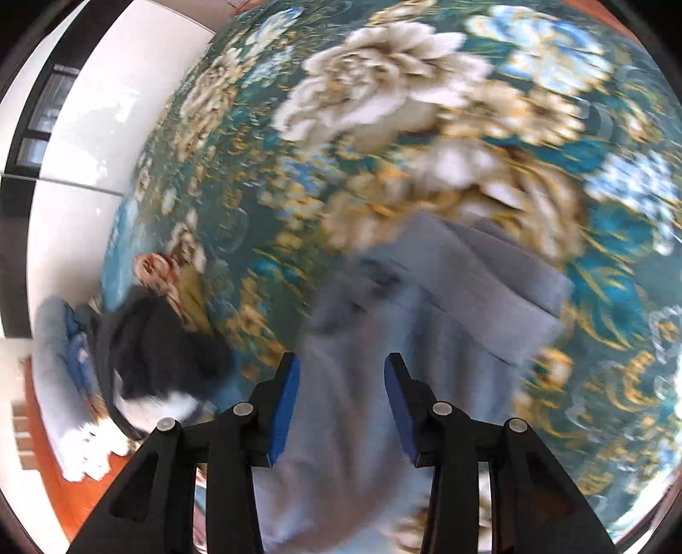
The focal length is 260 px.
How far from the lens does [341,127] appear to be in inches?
10.06

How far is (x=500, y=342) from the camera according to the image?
14.5 cm

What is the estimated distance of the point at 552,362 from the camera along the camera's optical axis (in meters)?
0.149

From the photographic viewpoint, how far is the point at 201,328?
1.120 ft

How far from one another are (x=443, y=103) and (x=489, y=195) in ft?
0.370

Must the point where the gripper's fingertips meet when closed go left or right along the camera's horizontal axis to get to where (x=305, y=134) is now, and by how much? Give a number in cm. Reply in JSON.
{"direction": "left", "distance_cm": 4.5}

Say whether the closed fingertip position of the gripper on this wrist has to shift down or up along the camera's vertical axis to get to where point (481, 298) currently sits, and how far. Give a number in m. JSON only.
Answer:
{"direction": "up", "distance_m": 0.032}

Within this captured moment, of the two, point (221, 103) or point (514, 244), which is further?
point (221, 103)

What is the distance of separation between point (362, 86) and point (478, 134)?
0.512 ft

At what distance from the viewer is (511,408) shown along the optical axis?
0.163 m

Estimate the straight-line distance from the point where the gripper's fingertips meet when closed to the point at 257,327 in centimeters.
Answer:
20.3

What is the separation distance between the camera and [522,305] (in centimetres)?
13.2

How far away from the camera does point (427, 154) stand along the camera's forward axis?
209 millimetres

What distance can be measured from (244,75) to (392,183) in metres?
0.453

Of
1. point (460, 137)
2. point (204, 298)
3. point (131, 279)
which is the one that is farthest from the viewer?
point (131, 279)

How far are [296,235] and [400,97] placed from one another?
0.639ft

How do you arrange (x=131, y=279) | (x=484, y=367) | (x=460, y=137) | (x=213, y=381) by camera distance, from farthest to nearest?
(x=131, y=279) → (x=213, y=381) → (x=460, y=137) → (x=484, y=367)

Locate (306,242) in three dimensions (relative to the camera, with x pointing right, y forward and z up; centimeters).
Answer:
(-3.7, 27.2, 5.2)

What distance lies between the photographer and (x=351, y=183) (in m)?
0.247

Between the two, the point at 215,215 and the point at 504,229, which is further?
the point at 215,215

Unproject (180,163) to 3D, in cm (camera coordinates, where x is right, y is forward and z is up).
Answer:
(-36.6, 46.1, 29.0)

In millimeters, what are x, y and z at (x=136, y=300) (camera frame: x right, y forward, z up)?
(-312, 309, -14)

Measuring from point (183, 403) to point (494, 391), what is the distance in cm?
33.5

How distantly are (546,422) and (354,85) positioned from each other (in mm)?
405

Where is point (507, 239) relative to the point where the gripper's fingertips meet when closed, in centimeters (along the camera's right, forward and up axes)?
(13.0, 4.4, 7.7)

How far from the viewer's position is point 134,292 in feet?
1.065
